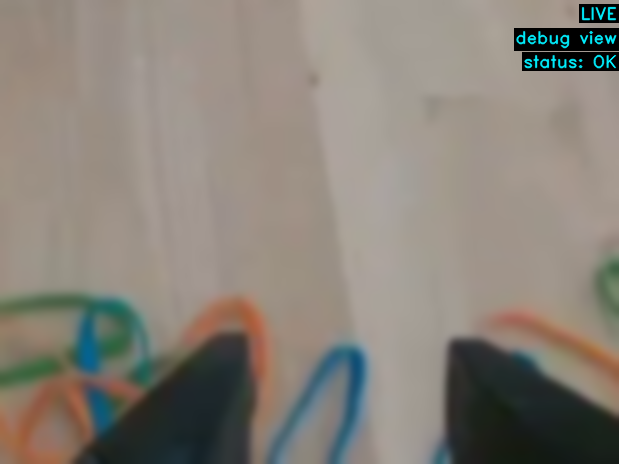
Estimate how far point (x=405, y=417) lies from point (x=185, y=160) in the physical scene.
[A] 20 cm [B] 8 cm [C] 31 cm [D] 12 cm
[D]
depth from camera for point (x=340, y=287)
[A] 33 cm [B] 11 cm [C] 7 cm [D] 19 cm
[A]
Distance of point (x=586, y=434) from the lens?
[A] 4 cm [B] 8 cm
[B]
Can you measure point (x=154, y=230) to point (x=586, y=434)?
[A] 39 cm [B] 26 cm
[B]
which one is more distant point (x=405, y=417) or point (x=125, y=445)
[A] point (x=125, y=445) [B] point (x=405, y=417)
[B]
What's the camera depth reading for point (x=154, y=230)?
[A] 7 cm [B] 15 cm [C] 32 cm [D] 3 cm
[C]
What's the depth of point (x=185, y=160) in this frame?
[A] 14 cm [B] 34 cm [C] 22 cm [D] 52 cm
[B]
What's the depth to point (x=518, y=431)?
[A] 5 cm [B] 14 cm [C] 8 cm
[C]
